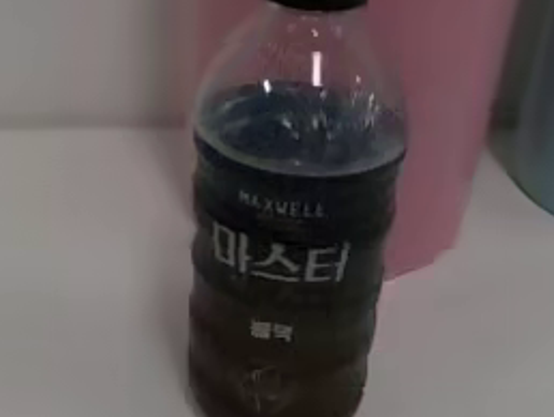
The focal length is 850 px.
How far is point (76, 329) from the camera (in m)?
0.36
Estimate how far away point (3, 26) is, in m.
0.49
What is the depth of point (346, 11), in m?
0.24
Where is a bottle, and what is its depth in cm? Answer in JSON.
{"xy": [301, 151], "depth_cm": 24.3}
